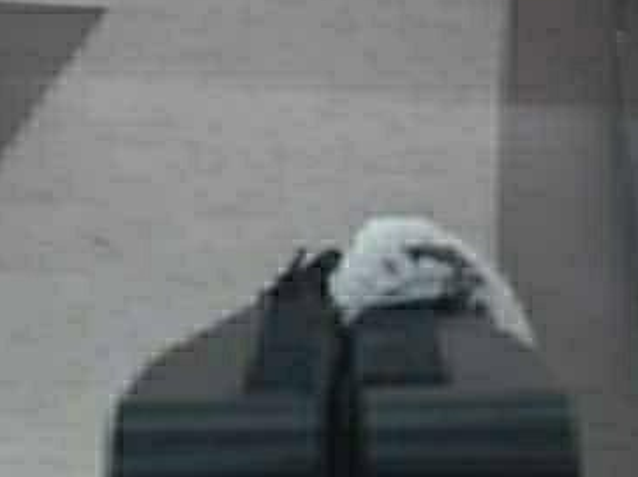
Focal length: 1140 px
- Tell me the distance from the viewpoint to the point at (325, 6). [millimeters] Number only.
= 2984
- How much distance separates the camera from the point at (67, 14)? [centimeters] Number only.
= 301.3
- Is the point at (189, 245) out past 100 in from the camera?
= no
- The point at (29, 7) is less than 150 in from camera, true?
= yes
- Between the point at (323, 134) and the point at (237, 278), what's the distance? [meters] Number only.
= 0.505
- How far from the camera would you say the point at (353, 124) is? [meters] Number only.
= 2.511
